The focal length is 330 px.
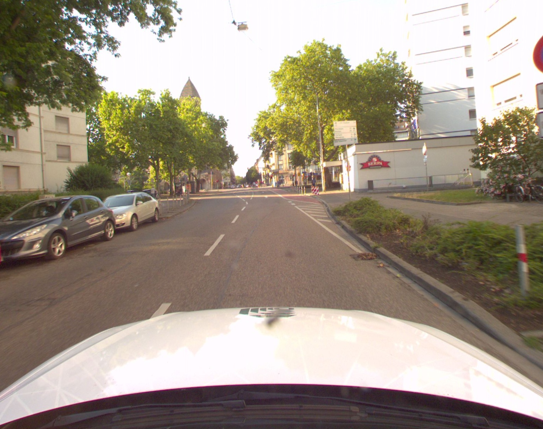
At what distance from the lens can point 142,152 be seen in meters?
45.6

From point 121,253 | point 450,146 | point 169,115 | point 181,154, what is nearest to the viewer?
point 121,253

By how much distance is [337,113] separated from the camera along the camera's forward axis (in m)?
36.5

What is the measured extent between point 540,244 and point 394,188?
88.8 ft

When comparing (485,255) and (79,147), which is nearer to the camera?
(485,255)

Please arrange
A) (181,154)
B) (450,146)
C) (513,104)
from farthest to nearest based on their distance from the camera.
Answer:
(181,154) > (450,146) > (513,104)

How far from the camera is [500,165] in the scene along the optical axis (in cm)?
1489

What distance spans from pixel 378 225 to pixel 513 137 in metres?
11.7

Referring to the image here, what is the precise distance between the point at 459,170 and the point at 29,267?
31907 millimetres

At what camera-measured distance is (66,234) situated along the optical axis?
27.5 feet

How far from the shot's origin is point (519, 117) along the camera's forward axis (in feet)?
46.1

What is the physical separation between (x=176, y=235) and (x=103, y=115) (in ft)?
144

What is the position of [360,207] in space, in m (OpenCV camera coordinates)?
(3.35, -0.28, 12.83)

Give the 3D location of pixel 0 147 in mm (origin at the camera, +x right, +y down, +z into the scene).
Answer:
(-10628, -2582, 12612)

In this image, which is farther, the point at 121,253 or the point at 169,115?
the point at 169,115

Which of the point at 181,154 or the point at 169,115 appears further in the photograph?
the point at 181,154

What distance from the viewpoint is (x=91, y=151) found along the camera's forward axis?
57.0 metres

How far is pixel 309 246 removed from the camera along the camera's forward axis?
8104mm

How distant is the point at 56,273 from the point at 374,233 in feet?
23.4

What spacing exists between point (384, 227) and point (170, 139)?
4780 centimetres

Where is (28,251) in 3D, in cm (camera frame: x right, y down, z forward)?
(-536, 79, 736)

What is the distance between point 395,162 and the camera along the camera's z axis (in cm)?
2959

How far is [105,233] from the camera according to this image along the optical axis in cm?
1034
